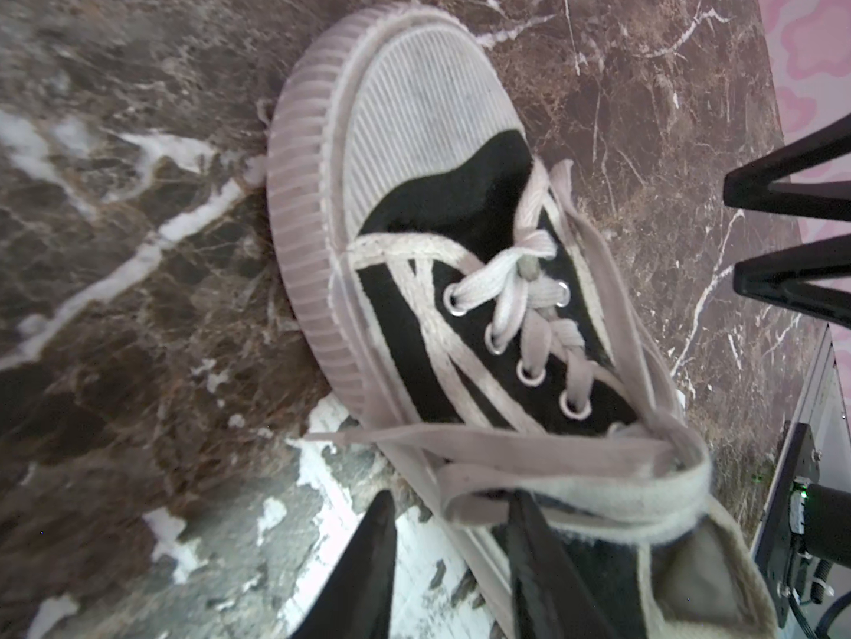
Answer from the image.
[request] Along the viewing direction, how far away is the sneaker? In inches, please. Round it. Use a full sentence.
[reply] Relative to the camera, the sneaker sits at a depth of 4 inches.
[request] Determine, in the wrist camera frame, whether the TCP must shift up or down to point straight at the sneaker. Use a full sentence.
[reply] In my own camera frame, to point at the sneaker I have to go up.
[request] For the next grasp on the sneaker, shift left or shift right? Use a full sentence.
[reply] Measured against the claw, the sneaker lies right.
